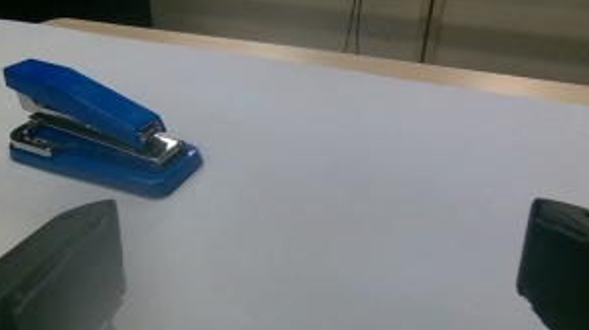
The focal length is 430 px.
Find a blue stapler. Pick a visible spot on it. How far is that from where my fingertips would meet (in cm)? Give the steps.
Where the fingertips would meet: pixel (315, 212), depth ≈ 11.2 cm
Blue stapler: pixel (91, 137), depth ≈ 26.9 cm
Forward = object depth - fingertip depth = 26.9 - 11.2 = 15.7 cm
Right of the fingertips ≈ -12.8 cm
Down from the fingertips ≈ -3.8 cm
Straight-line distance = √(forward² + right² + down²) = √(15.7² + (-12.8)² + (-3.8)²) = 20.6 cm
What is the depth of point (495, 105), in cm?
33.7
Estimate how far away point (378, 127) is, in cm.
31.6
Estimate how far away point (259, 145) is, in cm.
30.0
